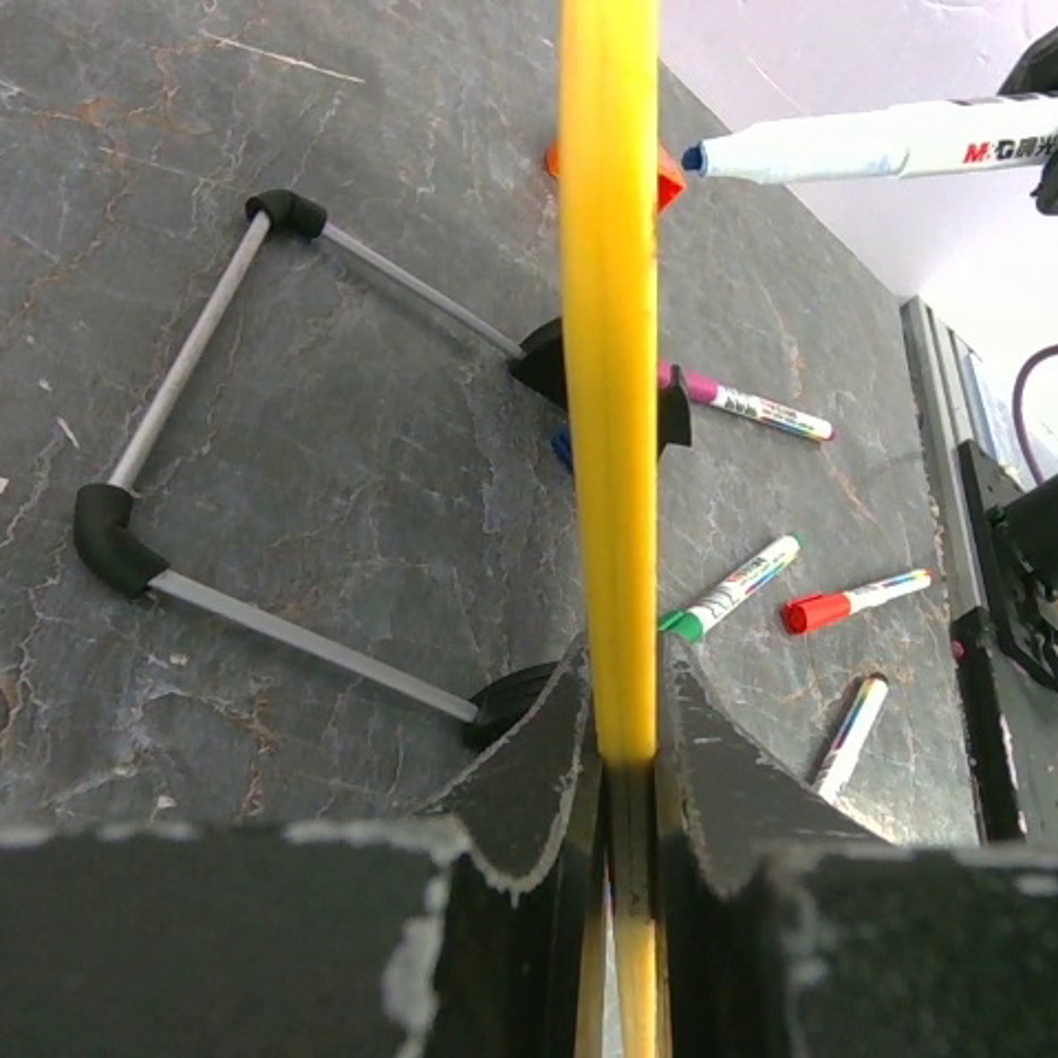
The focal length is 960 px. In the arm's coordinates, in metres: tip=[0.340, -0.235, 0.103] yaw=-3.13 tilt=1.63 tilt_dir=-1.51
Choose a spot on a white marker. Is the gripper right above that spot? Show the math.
White marker: at (951, 133)
Spot straight below the gripper: (357, 867)
Offset right in the picture ≈ -0.005 m (as if seen from straight overhead; perspective puts the point's pixel right of the landing spot)
Offset up in the picture ≈ 0.040 m
Picture right, in the arm's axes = (cos(yaw), sin(yaw)) = (cos(-3.13), sin(-3.13)) = (-1.000, -0.012)
Picture up, in the arm's axes = (-sin(yaw), cos(yaw)) = (0.012, -1.000)
Move = offset right · picture right + offset up · picture up = -0.005 · (-1.000, -0.012) + 0.040 · (0.012, -1.000) = (0.005, -0.040) m
Target = tip + move = (0.340, -0.235) + (0.005, -0.040) = (0.345, -0.275) m
Distance to move = √(0.005² + (-0.040)²) = 0.040 m
Lined up (within 0.02 m)? 0.040 ≥ 0.02, so no
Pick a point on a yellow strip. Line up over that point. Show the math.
Yellow strip: at (607, 45)
Spot straight below the gripper: (357, 867)
Offset right in the picture ≈ -0.061 m (as if seen from straight overhead; perspective puts the point's pixel right of the landing spot)
Offset up in the picture ≈ -0.032 m (as if seen from straight overhead; perspective puts the point's pixel above the landing spot)
Picture right, in the arm's axes = (cos(yaw), sin(yaw)) = (cos(-3.13), sin(-3.13)) = (-1.000, -0.012)
Picture up, in the arm's axes = (-sin(yaw), cos(yaw)) = (0.012, -1.000)
Move = offset right · picture right + offset up · picture up = -0.061 · (-1.000, -0.012) + (-0.032) · (0.012, -1.000) = (0.061, 0.033) m
Target = tip + move = (0.340, -0.235) + (0.061, 0.033) = (0.401, -0.202) m
Distance to move = √(0.061² + 0.033²) = 0.069 m
Lined up before moving (within 0.02 m)? 0.069 ≥ 0.02, so no
